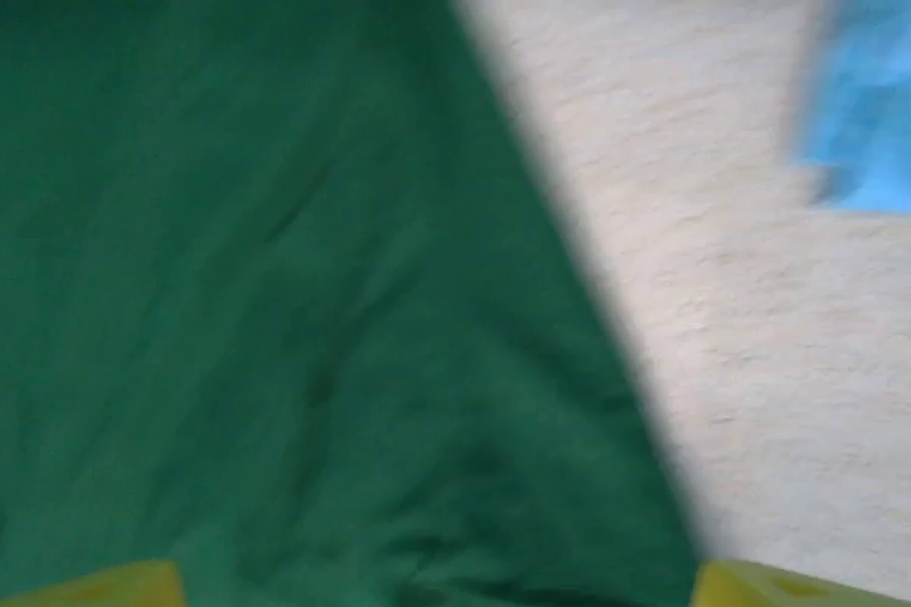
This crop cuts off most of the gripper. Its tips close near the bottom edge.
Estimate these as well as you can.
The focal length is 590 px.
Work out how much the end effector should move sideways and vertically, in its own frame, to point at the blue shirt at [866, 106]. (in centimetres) Right 18.0cm, then up 6.2cm.
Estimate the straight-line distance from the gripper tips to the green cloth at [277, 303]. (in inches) 8.1in.
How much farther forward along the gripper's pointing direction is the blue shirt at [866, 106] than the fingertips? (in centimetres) 20.0cm.
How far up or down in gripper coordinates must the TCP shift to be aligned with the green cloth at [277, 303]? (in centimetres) Down 2.2cm.
